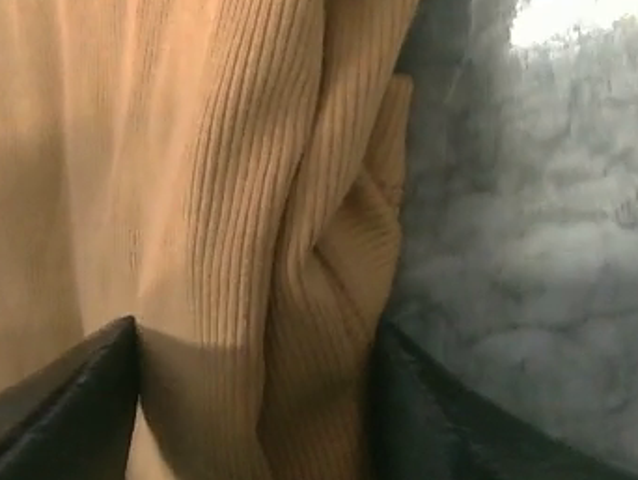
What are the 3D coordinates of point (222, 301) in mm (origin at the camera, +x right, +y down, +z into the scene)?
(-15, 10, 115)

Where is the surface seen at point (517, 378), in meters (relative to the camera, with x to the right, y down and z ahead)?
(0.035, 0.025, 0.132)

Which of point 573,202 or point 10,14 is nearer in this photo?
point 573,202

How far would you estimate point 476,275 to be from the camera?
133mm

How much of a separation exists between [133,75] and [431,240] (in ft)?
0.21

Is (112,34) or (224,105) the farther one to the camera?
(112,34)

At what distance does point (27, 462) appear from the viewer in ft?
0.27

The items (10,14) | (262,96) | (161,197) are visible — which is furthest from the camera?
(10,14)

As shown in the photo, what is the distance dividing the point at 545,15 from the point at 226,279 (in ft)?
0.21

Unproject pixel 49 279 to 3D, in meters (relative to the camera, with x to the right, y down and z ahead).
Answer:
(-0.069, 0.010, 0.185)

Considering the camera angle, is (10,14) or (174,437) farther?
(10,14)

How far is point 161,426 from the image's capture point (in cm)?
13.5

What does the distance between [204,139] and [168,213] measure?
17 millimetres

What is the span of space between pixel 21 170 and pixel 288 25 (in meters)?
0.10

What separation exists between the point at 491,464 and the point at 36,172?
0.14m

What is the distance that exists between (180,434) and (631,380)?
0.08 meters

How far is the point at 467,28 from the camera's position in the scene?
12.2cm

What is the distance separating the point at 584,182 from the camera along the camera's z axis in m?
0.12

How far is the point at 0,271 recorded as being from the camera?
194 mm

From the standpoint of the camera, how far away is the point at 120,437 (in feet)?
0.40

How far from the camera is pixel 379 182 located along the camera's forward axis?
129 millimetres

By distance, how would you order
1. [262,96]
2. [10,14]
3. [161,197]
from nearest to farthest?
[262,96]
[161,197]
[10,14]

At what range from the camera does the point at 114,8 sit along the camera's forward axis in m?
0.14
